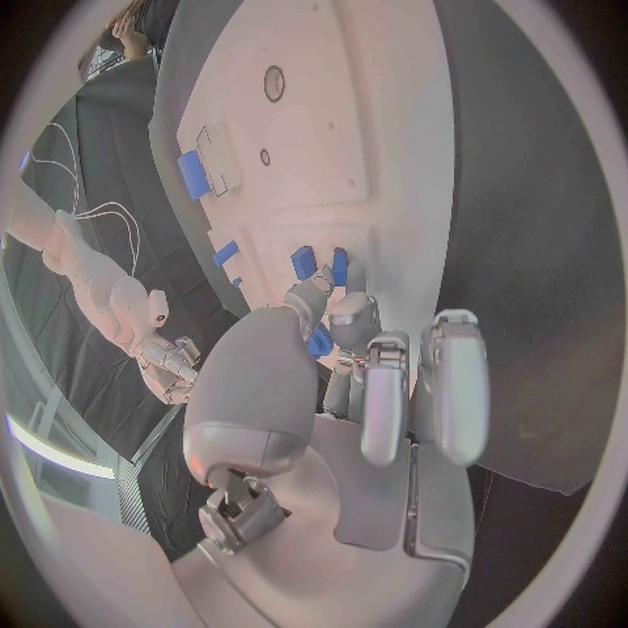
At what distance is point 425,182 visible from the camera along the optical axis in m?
0.078

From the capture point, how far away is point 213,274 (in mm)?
526

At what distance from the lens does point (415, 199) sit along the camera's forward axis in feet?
0.287

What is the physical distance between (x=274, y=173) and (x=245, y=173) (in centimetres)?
5.6

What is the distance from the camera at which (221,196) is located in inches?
8.69

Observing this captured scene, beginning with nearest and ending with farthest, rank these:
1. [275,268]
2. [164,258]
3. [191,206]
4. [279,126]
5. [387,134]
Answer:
[387,134] → [279,126] → [275,268] → [191,206] → [164,258]

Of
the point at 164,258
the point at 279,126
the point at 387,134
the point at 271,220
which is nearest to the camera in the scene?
the point at 387,134

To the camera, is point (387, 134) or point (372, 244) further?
point (372, 244)

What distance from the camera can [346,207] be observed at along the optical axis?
0.394ft

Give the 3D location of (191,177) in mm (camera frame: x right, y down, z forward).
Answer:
(-190, -170, 194)

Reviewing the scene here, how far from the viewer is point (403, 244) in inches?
4.27

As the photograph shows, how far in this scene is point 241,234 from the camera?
0.730 ft

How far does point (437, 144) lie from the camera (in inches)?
2.46

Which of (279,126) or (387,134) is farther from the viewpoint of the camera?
(279,126)

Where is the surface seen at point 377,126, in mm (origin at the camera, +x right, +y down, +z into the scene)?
(34, -87, 75)

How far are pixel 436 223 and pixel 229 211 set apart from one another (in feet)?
0.851

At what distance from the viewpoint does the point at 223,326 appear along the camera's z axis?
1341 mm

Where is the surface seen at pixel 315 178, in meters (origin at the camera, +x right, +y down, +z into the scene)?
(-0.001, -0.081, 0.113)

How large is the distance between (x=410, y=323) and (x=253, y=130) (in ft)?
0.645

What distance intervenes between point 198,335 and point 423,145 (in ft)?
4.777

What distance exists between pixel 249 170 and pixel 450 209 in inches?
7.14

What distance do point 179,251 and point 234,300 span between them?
0.763 meters

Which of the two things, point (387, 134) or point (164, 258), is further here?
point (164, 258)
